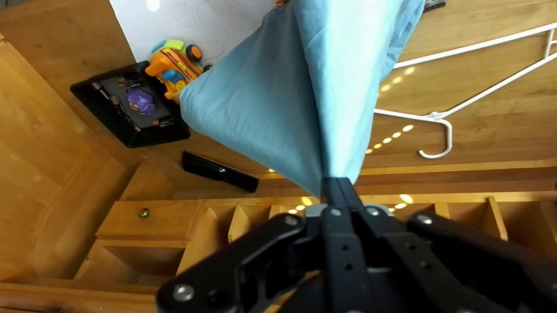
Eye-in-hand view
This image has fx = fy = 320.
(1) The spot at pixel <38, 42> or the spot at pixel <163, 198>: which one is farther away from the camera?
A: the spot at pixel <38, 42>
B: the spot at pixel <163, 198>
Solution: B
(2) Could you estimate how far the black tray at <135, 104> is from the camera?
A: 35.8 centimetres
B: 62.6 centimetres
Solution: B
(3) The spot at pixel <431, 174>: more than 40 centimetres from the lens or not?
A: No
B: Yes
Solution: B
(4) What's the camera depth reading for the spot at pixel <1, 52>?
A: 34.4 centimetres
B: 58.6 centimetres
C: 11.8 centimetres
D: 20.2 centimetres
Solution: B
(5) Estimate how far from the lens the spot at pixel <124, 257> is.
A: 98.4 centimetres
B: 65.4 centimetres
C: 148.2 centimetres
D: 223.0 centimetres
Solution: B
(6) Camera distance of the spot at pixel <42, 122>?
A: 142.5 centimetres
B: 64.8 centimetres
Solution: B
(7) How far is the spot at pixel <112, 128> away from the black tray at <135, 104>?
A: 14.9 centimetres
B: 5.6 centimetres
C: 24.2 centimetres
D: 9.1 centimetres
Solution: D
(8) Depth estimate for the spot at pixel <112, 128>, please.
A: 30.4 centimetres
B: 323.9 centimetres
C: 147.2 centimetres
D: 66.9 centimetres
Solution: D
